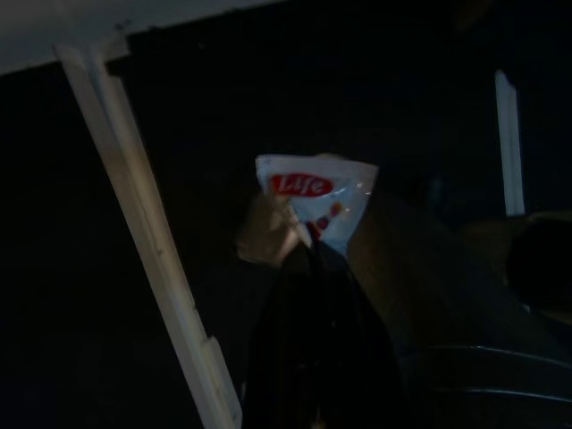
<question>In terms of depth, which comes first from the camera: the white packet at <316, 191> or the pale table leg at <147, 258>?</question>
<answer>The white packet sits closer.</answer>
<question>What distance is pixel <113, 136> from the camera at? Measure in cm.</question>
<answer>It's 48.8 centimetres away.</answer>
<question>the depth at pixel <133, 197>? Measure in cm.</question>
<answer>Looks like 49.8 centimetres.</answer>
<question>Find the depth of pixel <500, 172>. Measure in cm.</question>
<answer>55.1 centimetres, roughly.</answer>
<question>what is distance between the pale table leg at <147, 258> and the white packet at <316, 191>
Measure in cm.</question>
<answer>About 45.7 centimetres, straight-line.</answer>
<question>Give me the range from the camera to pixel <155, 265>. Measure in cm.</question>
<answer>I'd estimate 51.9 centimetres.</answer>
